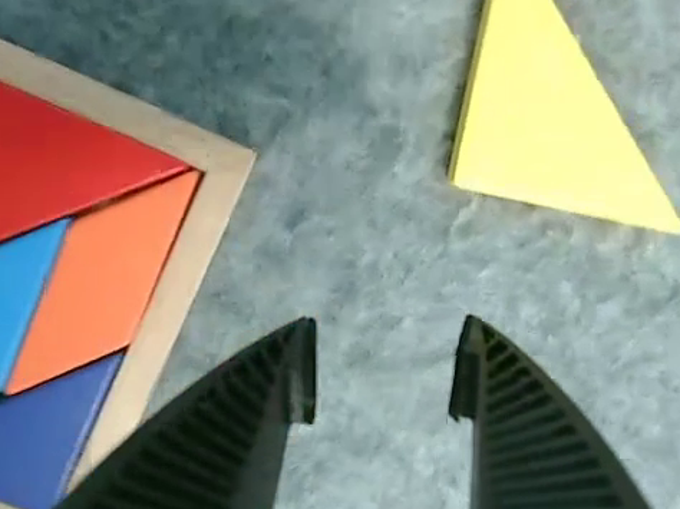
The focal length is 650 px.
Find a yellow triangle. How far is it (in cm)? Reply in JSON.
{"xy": [540, 125], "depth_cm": 18.2}
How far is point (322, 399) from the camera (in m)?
0.19
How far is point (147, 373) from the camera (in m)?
0.17
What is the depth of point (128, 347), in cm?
17.3
